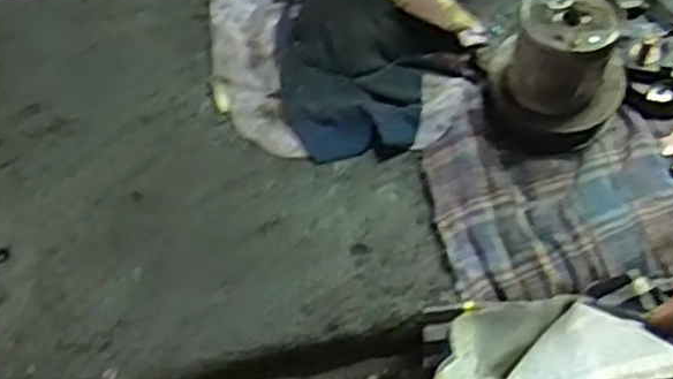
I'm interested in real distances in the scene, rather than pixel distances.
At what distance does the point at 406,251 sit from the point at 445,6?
0.14 meters

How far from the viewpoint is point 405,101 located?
0.51 m

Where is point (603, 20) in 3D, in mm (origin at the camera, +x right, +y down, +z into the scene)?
(135, -86, 449)

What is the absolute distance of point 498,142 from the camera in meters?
0.49

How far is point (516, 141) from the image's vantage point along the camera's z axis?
1.612 ft

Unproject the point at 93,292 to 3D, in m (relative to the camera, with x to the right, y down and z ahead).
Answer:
(-0.126, 0.053, 0.463)

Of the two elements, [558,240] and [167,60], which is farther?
[167,60]

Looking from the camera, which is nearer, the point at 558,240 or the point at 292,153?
the point at 558,240

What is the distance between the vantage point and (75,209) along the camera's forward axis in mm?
489

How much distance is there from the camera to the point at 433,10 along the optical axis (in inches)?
20.05

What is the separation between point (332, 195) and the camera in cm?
49.3

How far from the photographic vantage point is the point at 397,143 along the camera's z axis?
0.50 metres

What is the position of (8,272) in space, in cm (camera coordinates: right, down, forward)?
(-17.1, 4.3, 46.4)

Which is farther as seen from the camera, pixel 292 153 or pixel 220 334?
pixel 292 153

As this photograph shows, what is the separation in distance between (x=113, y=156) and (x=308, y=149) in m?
0.11

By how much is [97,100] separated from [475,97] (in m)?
0.22

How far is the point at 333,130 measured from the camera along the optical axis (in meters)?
0.50

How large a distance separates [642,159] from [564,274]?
0.274 feet

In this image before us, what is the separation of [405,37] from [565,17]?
102 mm

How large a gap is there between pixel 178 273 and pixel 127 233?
0.126ft

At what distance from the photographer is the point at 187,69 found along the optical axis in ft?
1.75
